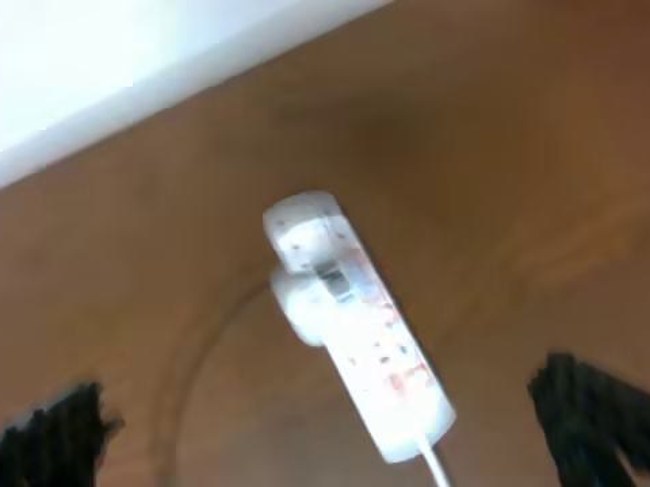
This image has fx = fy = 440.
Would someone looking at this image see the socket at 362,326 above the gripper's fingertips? Yes
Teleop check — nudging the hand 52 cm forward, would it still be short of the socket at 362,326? No
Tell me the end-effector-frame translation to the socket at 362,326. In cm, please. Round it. 5 cm to the right / 14 cm down / 23 cm forward
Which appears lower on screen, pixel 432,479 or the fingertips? Pixel 432,479
